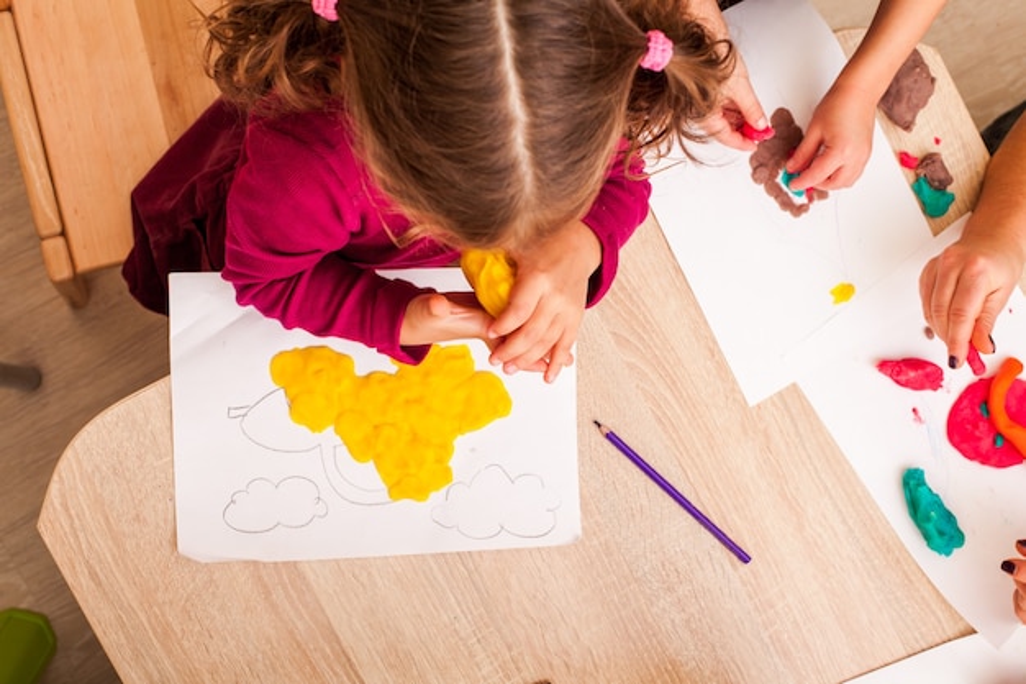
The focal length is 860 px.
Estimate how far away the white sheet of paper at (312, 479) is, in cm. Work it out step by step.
Edges: (172, 418), (577, 418)
Physical span across the line of sight: about 31.9 cm
Span in pixels = 577 - 172 = 405 px
Depth = focal length * physical span / span in pixels = 860 * 31.9 / 405 = 67.7 cm
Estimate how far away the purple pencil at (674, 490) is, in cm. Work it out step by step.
Edges: (593, 420), (749, 562)
Physical span across the line of sight: about 17.0 cm
Span in pixels = sqrt((749 - 593)^2 + (562 - 420)^2) = 211 px
Depth = focal length * physical span / span in pixels = 860 * 17.0 / 211 = 69.3 cm
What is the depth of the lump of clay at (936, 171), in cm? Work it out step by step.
Edges: (919, 160), (952, 183)
Physical span across the line of sight: about 3.5 cm
Span in pixels = sqrt((952 - 919)^2 + (183 - 160)^2) = 40 px
Depth = focal length * physical span / span in pixels = 860 * 3.5 / 40 = 75.2 cm
